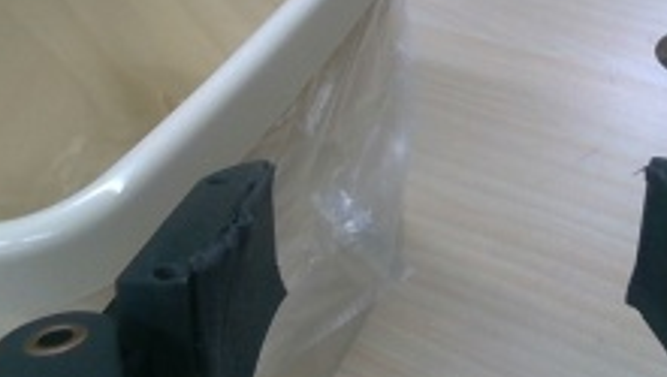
Question: Which of the point at [348, 143] and the waste bin located at [197, 116] is at the front, depth-wise? Format: JSON
Answer: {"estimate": "waste bin located at [197, 116]"}

Question: Range to the point at [261, 131] (centimeters)? Format: JSON
Answer: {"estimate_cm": 14.7}

Question: I'm wondering how far the waste bin located at [197, 116] is from the point at [508, 291]. Report lengths in centimeters. Format: JSON
Answer: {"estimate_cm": 17.4}

